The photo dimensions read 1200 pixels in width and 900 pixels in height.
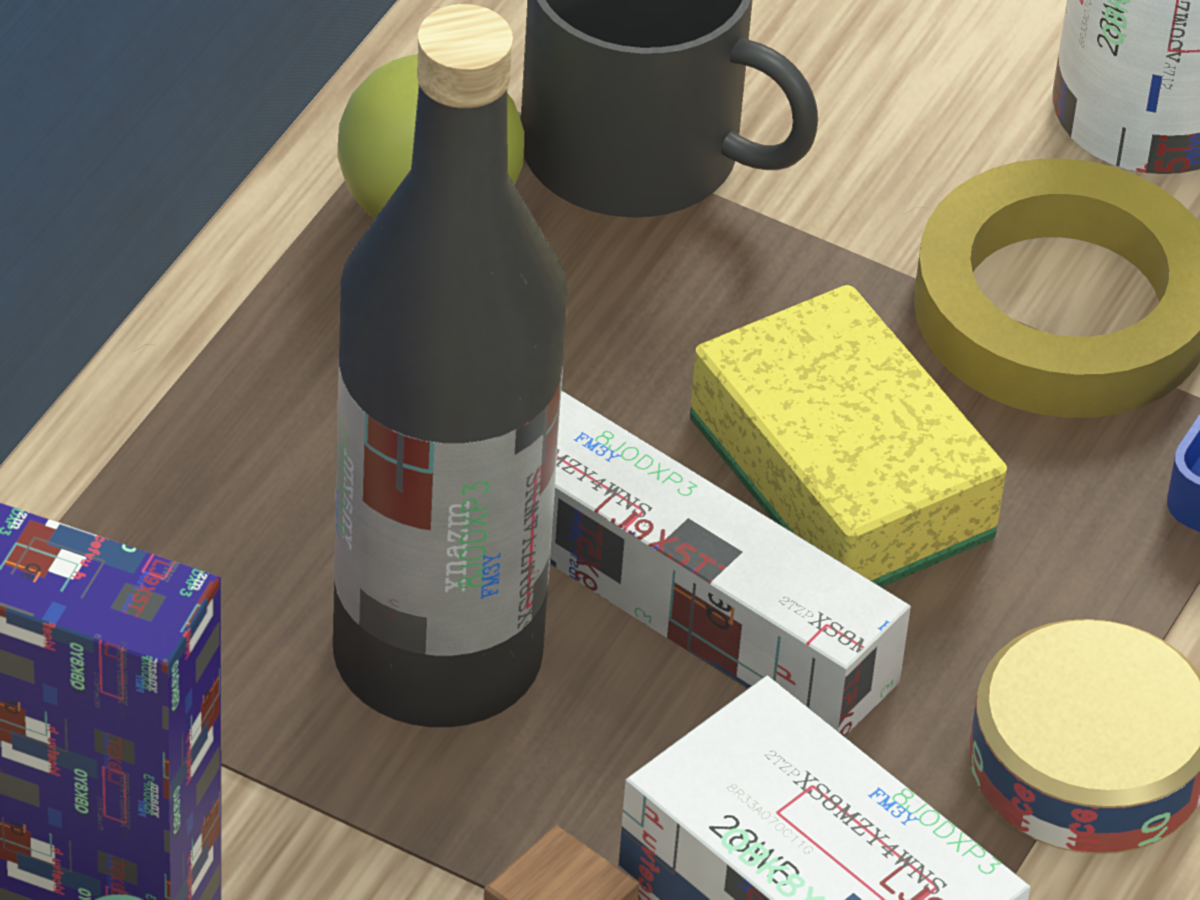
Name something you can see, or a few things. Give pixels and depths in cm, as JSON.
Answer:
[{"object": "sponge", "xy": [847, 438], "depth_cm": 196.0}]

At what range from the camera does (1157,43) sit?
2062mm

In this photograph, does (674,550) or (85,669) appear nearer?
(85,669)

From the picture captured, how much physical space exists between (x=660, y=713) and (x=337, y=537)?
0.447ft

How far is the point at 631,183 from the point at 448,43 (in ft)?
1.207

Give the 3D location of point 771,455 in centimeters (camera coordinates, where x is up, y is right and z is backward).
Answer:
(-0.2, 6.3, -196.3)

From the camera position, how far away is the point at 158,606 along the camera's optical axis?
67.33 inches

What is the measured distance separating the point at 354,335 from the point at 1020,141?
1.412 ft

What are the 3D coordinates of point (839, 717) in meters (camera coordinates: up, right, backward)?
(-0.095, 0.085, -1.902)

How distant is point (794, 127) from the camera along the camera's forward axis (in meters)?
2.054

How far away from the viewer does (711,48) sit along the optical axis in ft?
6.667

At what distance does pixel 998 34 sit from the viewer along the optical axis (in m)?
2.170

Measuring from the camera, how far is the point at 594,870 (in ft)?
5.982

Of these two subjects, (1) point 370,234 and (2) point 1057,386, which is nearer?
(1) point 370,234

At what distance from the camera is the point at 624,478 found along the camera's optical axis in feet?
6.351

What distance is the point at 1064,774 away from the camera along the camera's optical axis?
1.865 meters

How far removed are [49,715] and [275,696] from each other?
18.9 cm

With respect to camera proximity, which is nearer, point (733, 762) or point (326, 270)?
point (733, 762)
